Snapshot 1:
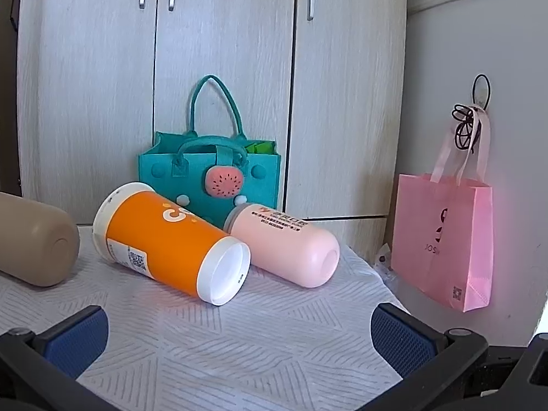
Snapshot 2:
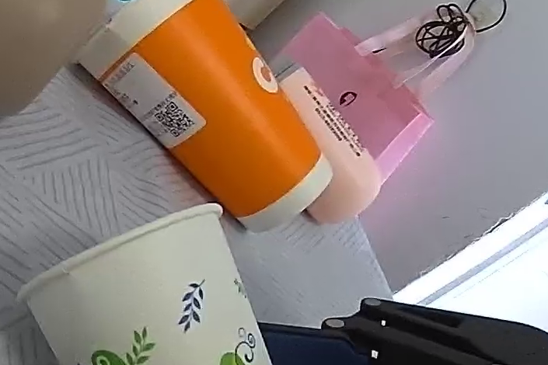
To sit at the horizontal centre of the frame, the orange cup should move right.
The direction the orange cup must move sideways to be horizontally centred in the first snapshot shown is right.
